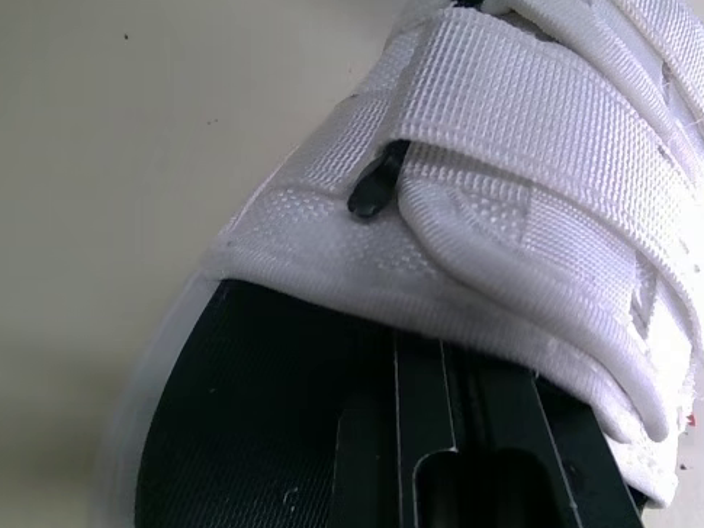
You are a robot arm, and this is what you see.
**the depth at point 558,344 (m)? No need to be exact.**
0.07 meters.

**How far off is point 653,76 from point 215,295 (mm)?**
79 millimeters.

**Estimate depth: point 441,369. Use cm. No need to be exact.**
7 centimeters.

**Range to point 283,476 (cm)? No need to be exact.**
8 centimeters.

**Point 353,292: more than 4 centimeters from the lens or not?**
Yep.

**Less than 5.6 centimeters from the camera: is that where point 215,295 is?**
Nope.

